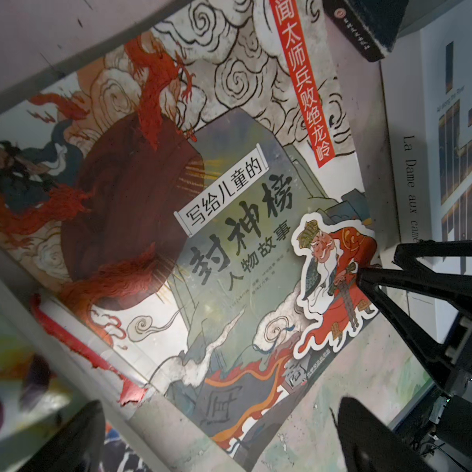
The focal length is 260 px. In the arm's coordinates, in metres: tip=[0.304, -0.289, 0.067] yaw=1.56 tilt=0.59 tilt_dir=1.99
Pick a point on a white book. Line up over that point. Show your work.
White book: at (416, 102)
Spot straight below the gripper: (168, 346)
Gap right in the picture ≈ 0.173 m
Gap up in the picture ≈ 0.125 m
Picture right, in the arm's axes = (cos(yaw), sin(yaw)) = (cos(1.56), sin(1.56)) = (0.011, 1.000)
Picture up, in the arm's axes = (-sin(yaw), cos(yaw)) = (-1.000, 0.011)
Move = gap right × picture right + gap up × picture up = 0.173 × (0.011, 1.000) + 0.125 × (-1.000, 0.011) = (-0.123, 0.174) m
Goal = tip + move = (0.304, -0.289) + (-0.123, 0.174) = (0.181, -0.115) m
Distance to move = √((-0.123)² + 0.174²) = 0.213 m
Lined up before the move (within 0.02 m)? 0.213 ≥ 0.02, so no
